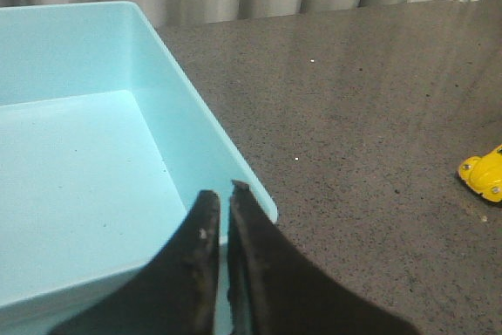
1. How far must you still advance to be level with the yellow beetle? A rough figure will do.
Estimated 235 mm.
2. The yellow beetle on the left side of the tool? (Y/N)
N.
